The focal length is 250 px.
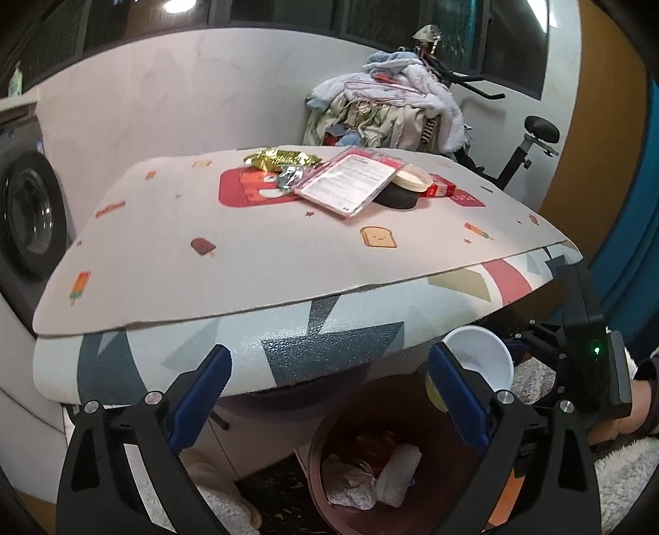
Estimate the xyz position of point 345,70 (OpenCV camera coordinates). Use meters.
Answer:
(0.100, -1.133, 1.081)

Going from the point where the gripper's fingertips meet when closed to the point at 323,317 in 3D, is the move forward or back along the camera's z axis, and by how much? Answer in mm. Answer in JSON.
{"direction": "forward", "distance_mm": 75}

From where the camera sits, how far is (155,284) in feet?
0.67

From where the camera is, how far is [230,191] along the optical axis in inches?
14.17

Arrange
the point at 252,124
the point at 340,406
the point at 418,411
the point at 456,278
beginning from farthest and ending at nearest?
the point at 252,124, the point at 418,411, the point at 340,406, the point at 456,278

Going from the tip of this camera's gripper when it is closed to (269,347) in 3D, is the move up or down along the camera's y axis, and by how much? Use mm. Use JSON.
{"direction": "down", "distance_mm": 21}

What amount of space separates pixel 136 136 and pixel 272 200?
39.32 inches

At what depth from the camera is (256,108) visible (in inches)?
39.82

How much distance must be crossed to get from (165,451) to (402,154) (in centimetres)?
76.2

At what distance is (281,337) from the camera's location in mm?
188

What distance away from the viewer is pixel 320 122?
111.7 cm

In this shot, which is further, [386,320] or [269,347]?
[386,320]

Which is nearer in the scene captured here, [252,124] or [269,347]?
[269,347]

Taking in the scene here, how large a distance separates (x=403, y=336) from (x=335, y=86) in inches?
50.44

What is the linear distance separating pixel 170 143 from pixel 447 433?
4.516ft

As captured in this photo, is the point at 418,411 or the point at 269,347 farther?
the point at 418,411

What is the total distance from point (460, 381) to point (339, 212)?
10.41 inches

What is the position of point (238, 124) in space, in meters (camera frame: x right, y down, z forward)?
(-0.429, -0.723, 1.018)

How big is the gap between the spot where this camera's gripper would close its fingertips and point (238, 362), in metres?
0.08

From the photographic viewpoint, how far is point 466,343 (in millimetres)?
213

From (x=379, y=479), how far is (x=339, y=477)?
0.07 metres

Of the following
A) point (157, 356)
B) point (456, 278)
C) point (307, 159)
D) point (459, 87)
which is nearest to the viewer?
point (157, 356)

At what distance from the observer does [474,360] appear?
8.47 inches

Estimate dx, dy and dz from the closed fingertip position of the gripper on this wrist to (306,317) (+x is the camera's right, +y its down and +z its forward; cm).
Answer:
(-1.7, 0.1, 7.4)

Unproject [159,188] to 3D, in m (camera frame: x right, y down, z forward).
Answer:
(-0.297, -0.150, 0.357)

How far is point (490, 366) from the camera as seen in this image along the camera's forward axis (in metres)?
0.21

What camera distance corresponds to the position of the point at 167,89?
704 millimetres
